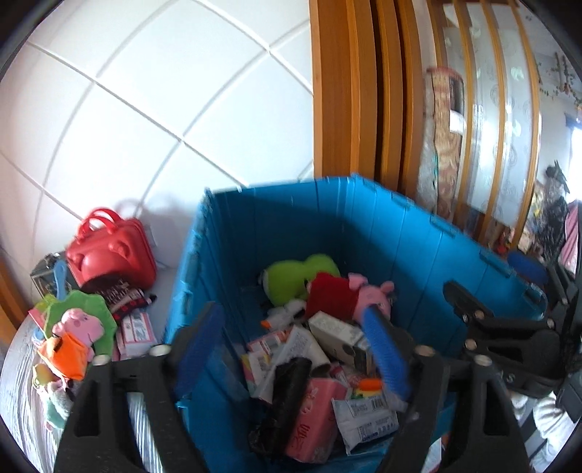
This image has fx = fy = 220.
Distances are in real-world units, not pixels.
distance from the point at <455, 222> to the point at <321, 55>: 118 cm
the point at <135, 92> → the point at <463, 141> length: 146 cm
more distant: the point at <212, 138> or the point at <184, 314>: The point at <212, 138>
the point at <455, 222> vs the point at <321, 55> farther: The point at <455, 222>
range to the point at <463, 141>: 82 cm
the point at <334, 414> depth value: 21 cm
